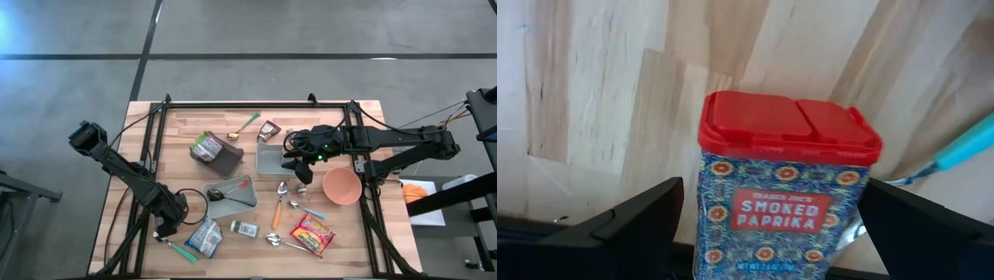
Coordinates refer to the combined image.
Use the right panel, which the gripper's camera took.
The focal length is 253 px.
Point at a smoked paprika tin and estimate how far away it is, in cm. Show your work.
Location: (786, 186)
Endpoints: (697, 185), (862, 191)
Size in the image = sqrt((862 - 697)^2 + (191 - 185)^2) = 165 px
Physical size ≈ 6.1 cm
Distance from the camera = focal length * physical size / size in the image = 253 * 6.1 / 165 = 9.4 cm
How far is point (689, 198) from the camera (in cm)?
14.7
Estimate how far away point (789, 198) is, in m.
0.092
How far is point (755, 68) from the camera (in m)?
0.114
